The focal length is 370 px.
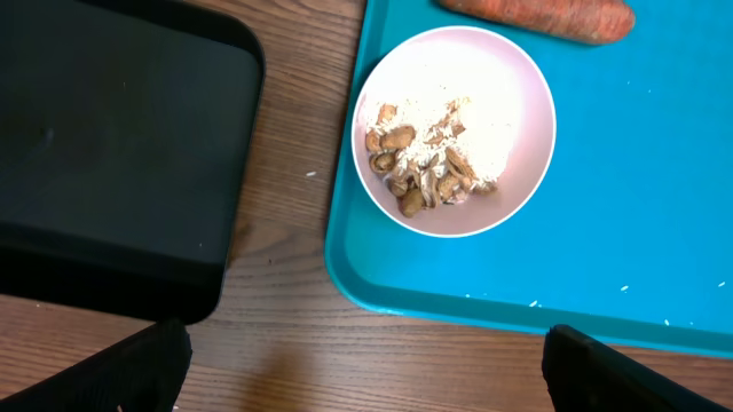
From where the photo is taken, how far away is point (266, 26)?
235 millimetres

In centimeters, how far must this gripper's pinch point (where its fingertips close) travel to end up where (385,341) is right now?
21.0

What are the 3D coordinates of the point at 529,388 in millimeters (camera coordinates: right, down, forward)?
(139, 155, 315)

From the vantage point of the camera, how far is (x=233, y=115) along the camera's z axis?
0.241 meters

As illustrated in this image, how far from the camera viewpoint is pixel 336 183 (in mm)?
248

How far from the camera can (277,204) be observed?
0.854 ft

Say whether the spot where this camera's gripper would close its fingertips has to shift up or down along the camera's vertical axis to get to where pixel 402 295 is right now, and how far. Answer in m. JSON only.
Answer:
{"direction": "down", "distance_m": 0.032}

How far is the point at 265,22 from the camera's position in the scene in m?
0.234

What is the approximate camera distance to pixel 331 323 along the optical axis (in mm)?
285

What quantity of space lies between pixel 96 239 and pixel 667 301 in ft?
1.442

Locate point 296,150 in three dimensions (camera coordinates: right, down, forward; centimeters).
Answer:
(-4.8, -3.9, 25.3)

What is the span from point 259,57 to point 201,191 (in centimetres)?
9.6

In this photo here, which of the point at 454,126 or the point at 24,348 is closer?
the point at 454,126

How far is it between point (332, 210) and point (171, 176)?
11.0 cm

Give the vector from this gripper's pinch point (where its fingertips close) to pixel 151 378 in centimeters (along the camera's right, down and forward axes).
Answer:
(-4.6, 0.3, -1.5)

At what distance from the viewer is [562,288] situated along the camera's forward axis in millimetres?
293

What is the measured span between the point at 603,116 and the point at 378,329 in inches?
8.97

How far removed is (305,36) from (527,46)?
0.487 feet

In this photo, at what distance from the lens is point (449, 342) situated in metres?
0.298

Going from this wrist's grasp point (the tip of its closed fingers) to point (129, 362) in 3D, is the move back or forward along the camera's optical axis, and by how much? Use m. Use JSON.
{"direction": "back", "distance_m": 0.023}

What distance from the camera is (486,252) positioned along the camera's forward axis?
0.917 ft

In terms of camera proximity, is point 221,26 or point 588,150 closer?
point 221,26

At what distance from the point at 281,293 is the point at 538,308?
202 millimetres

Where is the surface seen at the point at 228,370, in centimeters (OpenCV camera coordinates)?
(-10.7, 12.6, 28.6)

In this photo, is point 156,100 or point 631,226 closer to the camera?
point 156,100
